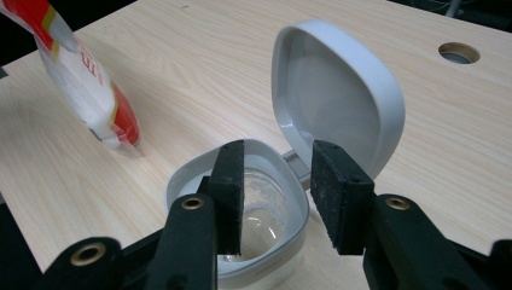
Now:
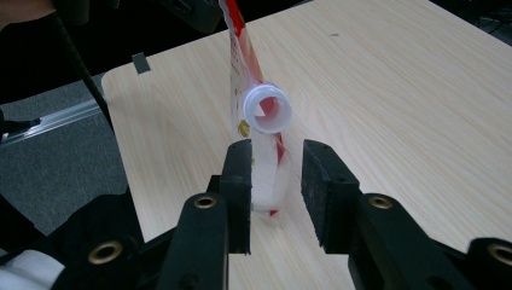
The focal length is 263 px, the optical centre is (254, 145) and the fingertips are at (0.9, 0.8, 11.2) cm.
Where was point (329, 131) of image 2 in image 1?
[183, 75]
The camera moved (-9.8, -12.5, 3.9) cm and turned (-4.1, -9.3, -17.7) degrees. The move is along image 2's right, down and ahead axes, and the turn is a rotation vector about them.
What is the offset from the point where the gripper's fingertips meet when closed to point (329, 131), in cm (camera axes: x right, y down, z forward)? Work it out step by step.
Same point in image 1: (183, 75)
Lens distortion: small
Corrected for the turn = (183, 75) rotated by (4.1, 9.3, 17.7) degrees = (253, 45)
Parallax in y = 45 - 131 = -86 px
Pixels from centre = 45 - 145 = -100 px
Depth = (focal length × move down - pixels from centre × move ahead) / parallax = (263 × (-12.5) - (-100) × 3.9) / (-86) = (-3287.5 - (-390)) / (-86) = -2897.5 / (-86) = 33.7 cm
Right of the camera ≈ 9.5 cm
Down from the camera ≈ -1.9 cm
Offset = (right, down, depth) - fingertips = (9.5, -1.9, 33.7) - (0.9, 0.8, 11.2) = (8.6, -2.7, 22.5) cm
Between the fingers? no
